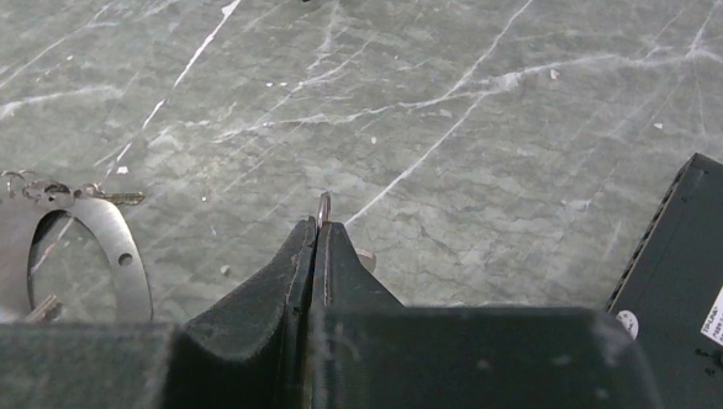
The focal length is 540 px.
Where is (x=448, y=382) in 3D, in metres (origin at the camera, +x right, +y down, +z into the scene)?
(0.005, 0.010, 0.032)

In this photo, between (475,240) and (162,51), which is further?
(162,51)

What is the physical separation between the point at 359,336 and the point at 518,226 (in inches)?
12.57

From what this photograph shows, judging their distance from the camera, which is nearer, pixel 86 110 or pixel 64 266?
pixel 64 266

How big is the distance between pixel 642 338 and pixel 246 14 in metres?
0.360

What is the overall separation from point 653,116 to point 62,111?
43.0 centimetres

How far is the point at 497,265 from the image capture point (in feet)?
1.076

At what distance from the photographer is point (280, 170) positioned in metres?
0.364

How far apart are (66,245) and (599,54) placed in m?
0.397

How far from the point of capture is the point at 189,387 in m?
0.039

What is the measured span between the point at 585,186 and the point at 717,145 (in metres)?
0.094

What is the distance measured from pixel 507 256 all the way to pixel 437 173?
0.070 m

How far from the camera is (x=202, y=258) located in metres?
0.340

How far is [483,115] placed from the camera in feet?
1.227

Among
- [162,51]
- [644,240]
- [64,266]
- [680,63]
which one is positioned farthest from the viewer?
[162,51]

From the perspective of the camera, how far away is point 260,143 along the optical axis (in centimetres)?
37.4

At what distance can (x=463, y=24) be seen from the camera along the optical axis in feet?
1.350

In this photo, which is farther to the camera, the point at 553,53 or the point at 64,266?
the point at 553,53

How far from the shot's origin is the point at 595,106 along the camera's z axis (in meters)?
0.372

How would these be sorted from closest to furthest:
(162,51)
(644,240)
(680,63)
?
(644,240), (680,63), (162,51)

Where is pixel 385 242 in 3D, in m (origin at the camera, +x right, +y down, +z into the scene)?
(0.015, 0.023, 0.338)

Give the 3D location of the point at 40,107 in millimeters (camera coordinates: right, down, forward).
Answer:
(-250, -75, 400)

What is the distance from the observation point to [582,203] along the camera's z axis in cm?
34.2
